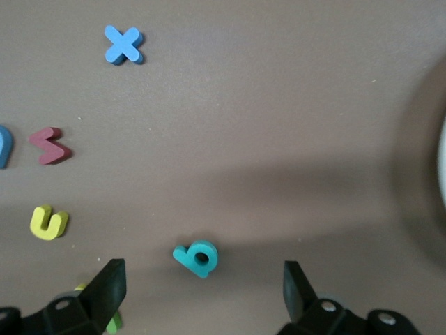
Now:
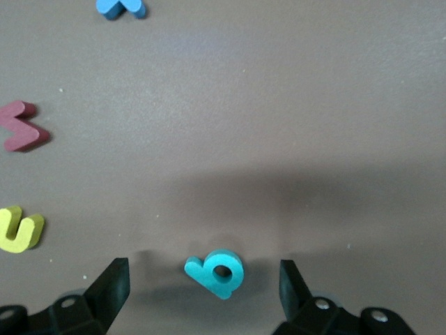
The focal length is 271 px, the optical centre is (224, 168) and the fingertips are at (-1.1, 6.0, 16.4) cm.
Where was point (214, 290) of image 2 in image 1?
[195, 271]
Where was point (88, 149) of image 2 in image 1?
[101, 162]
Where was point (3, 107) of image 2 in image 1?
[37, 132]
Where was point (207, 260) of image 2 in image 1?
[190, 249]
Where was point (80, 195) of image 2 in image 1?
[95, 198]
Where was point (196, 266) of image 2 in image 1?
[182, 253]
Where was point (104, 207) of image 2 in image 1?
[113, 207]
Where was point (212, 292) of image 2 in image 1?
[193, 272]
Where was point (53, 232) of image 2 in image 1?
[74, 225]
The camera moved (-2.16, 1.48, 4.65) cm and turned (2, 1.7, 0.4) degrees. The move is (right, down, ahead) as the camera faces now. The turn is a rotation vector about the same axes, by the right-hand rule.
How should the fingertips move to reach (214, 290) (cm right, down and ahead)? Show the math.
Match in image 1: (195, 271)
Lens distortion: small
Corrected for the turn = (195, 271) rotated by (-2, -1.7, -0.4) degrees = (187, 283)
Shift in x = 187 − 214 = -27 px
Pixels from centre = 187 − 224 = -37 px
Depth = (focal length × move right − pixels from centre × move ahead) ÷ shift = (271 × (-2.16) − (-37) × 4.65) ÷ (-27) = (-585.36 − (-172.05)) ÷ (-27) = -413.31 ÷ (-27) = 15.3 cm
Right of the camera = (x − centre x) × depth ÷ focal length = (214 − 224) × 15.3 ÷ 271 = -0.6 cm
Down from the camera = (y − centre y) × depth ÷ focal length = (290 − 168) × 15.3 ÷ 271 = 6.9 cm
Offset = (right, down, depth) − fingertips = (-0.6, 6.9, 15.3) − (-1.1, 6.0, 16.4) = (0.5, 0.9, -1.1) cm
Between the fingers? yes
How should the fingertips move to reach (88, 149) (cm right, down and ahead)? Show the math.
Match in image 1: (101, 162)
Lens distortion: small
Corrected for the turn = (101, 162) rotated by (-2, -1.7, -0.4) degrees = (91, 172)
Shift in y = 172 − 149 = 23 px
Pixels from centre = 172 − 168 = 4 px
Depth = (focal length × move down − pixels from centre × move ahead) ÷ shift = (271 × 1.48 − 4 × 4.65) ÷ 23 = (401.08 − 18.6) ÷ 23 = 382.48 ÷ 23 = 16.6 cm
Right of the camera = (x − centre x) × depth ÷ focal length = (88 − 224) × 16.6 ÷ 271 = -8.3 cm
Down from the camera = (y − centre y) × depth ÷ focal length = (149 − 168) × 16.6 ÷ 271 = -1.2 cm
Offset = (right, down, depth) − fingertips = (-8.3, -1.2, 16.6) − (-1.1, 6.0, 16.4) = (-7.2, -7.2, 0.2) cm
Between the fingers? no
